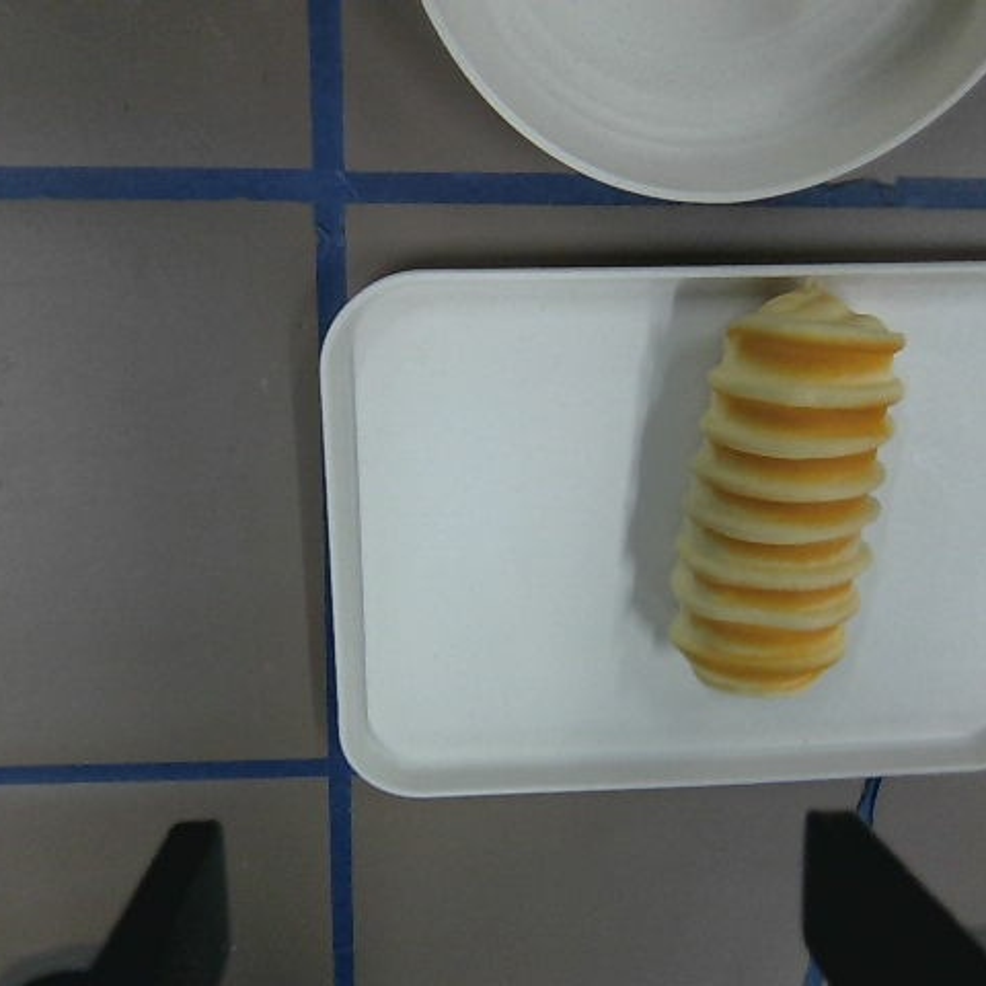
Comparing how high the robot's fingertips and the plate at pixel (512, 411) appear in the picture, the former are lower.
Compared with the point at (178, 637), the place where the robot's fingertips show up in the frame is lower.
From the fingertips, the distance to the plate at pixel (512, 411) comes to 20.3 centimetres.
